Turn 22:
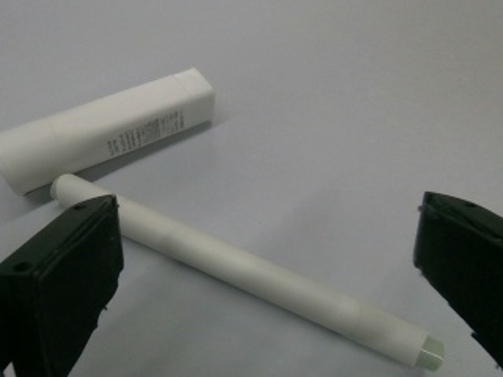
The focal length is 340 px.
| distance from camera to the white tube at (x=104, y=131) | 131 mm. |
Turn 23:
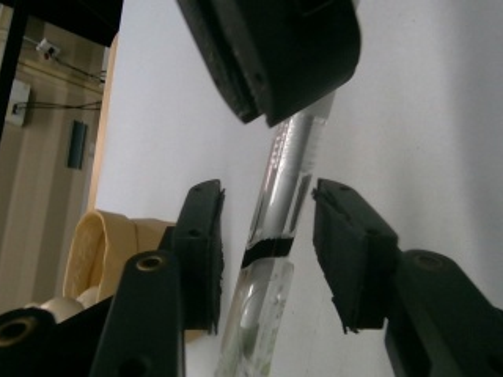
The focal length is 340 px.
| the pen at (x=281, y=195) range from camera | 85 mm. |
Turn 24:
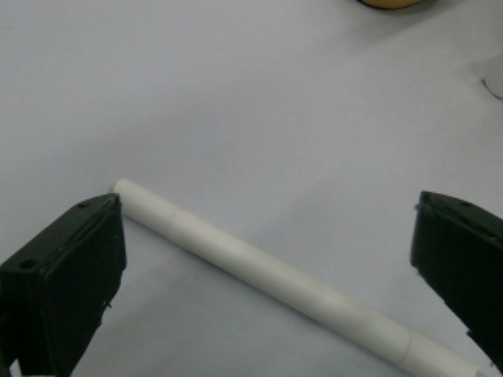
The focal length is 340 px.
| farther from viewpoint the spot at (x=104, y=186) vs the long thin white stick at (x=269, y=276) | The spot at (x=104, y=186). |
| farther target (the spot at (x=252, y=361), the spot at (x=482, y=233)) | The spot at (x=252, y=361). |
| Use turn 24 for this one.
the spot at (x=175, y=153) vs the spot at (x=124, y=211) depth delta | 23 mm. |
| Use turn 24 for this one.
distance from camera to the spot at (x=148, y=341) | 114 mm. |
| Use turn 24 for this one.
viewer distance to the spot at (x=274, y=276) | 120 mm. |
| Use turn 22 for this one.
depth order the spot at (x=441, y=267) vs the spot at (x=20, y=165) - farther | The spot at (x=20, y=165). |
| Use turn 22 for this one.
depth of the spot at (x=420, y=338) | 112 mm. |
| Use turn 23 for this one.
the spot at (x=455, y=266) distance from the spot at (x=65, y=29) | 1636 mm. |
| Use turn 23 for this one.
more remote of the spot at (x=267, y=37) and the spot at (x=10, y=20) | The spot at (x=10, y=20). |
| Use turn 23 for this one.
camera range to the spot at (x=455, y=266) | 71 mm. |
